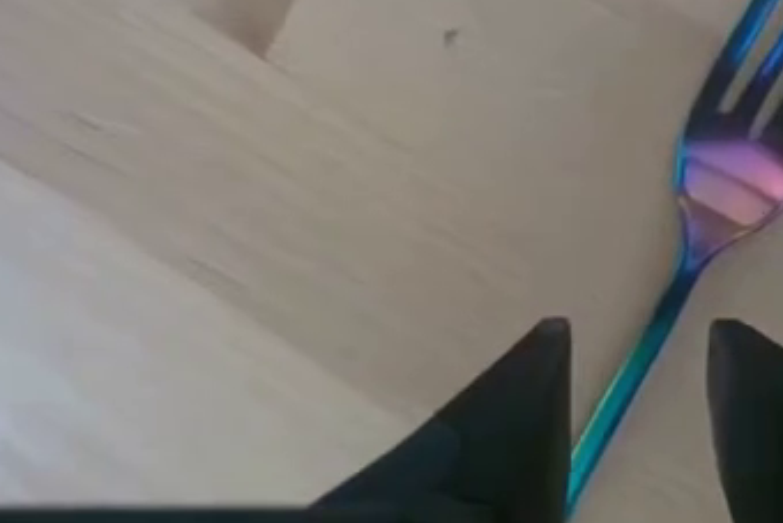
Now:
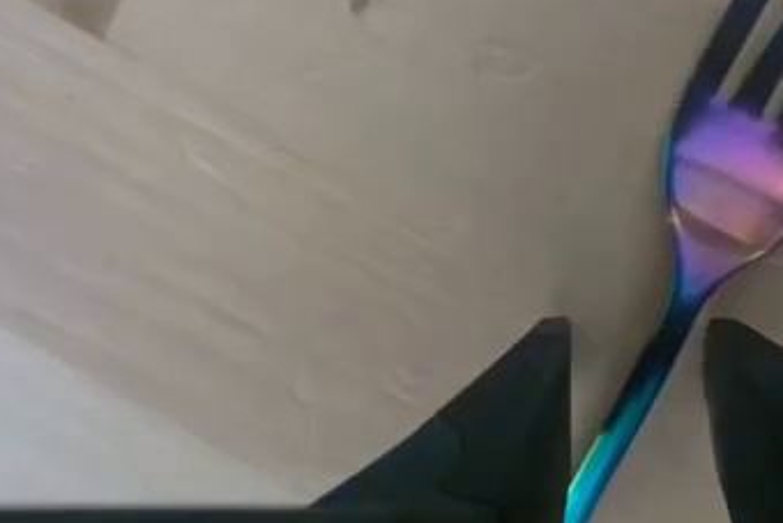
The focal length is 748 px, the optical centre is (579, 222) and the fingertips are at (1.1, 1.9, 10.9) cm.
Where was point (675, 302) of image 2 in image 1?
[680, 269]
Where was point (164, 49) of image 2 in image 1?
[308, 67]
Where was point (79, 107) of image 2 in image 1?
[244, 107]
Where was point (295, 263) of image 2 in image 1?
[398, 233]
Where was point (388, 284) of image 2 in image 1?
[465, 249]
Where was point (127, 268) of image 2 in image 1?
[274, 232]
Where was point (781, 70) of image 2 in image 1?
[768, 87]
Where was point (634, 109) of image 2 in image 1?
[650, 119]
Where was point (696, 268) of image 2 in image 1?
[698, 241]
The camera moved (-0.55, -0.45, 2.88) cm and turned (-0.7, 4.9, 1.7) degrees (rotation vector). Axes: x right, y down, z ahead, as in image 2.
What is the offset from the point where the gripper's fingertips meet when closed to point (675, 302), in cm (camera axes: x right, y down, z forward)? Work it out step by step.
Match in image 1: (680, 269)
Lens distortion: small
Without the rotation = (680, 269) rotated by (0.7, -4.9, -1.7) degrees = (617, 257)
Disparity in x = 617 - 675 = -58 px
Pixels from centre = 617 - 579 = 38 px
Depth = (focal length * move right - pixels from centre * move ahead) / disparity = (748 * (-0.55) - 38 * 2.88) / (-58) = (-411.4 - 109.44) / (-58) = -520.84 / (-58) = 9.0 cm
Right of the camera = (x - centre x) * depth / focal length = (675 - 579) * 9.0 / 748 = 1.2 cm
Down from the camera = (y - centre y) * depth / focal length = (302 - 222) * 9.0 / 748 = 1.0 cm
From the fingertips = (right, down, depth) - fingertips = (1.2, 1.0, 9.0) - (1.1, 1.9, 10.9) = (0.1, -0.9, -1.9) cm
Would closing now pinch that exact spot? maybe
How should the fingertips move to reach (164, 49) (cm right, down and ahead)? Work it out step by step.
Match in image 1: (308, 67)
Lens distortion: small
Without the rotation = (308, 67) rotated by (0.7, -4.9, -1.7) degrees = (227, 61)
Disparity in x = 227 - 164 = 63 px
Pixels from centre = 227 - 579 = -352 px
Depth = (focal length * move right - pixels from centre * move ahead) / disparity = (748 * (-0.55) - (-352) * 2.88) / 63 = (-411.4 - (-1013.76)) / 63 = 602.36 / 63 = 9.6 cm
Right of the camera = (x - centre x) * depth / focal length = (164 - 579) * 9.6 / 748 = -5.3 cm
Down from the camera = (y - centre y) * depth / focal length = (49 - 222) * 9.6 / 748 = -2.2 cm
From the fingertips = (right, down, depth) - fingertips = (-5.3, -2.2, 9.6) - (1.1, 1.9, 10.9) = (-6.4, -4.1, -1.3) cm
Would closing now pinch that exact spot? no
